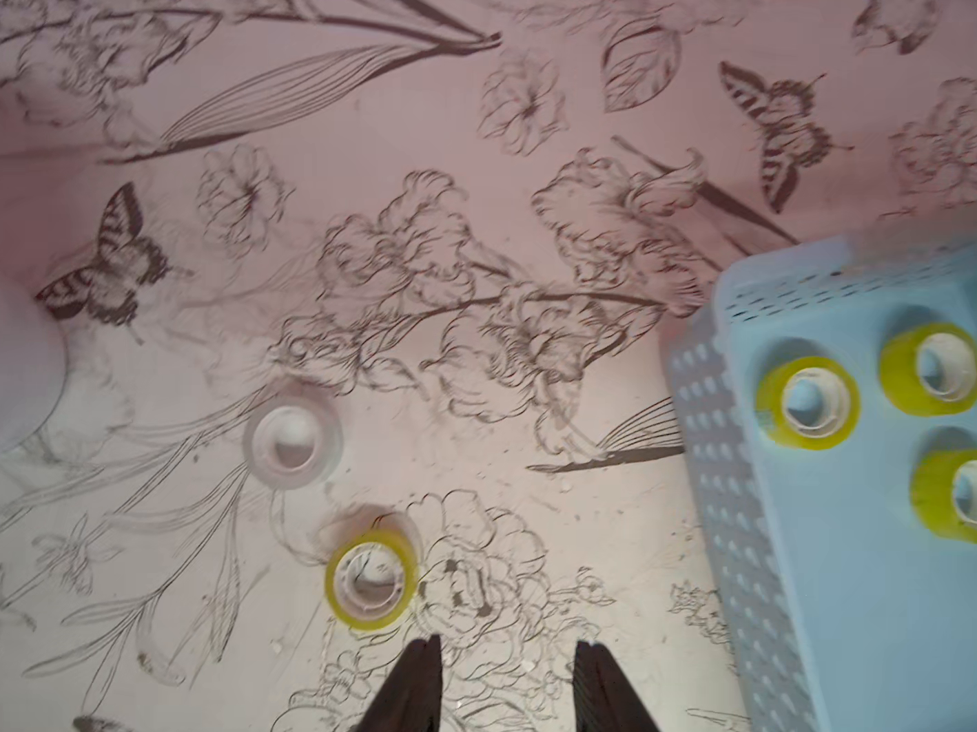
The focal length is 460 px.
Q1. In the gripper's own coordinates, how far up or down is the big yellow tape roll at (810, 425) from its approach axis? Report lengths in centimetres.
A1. Down: 4.4 cm

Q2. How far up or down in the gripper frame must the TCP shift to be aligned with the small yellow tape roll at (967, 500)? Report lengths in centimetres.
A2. Down: 7.9 cm

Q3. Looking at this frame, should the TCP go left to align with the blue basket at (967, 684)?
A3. No

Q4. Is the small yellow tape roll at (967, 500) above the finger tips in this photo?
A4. Yes

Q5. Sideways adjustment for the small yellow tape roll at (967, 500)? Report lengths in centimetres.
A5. Right: 26.5 cm

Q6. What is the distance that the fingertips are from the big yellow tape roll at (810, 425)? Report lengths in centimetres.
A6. 24.9 cm

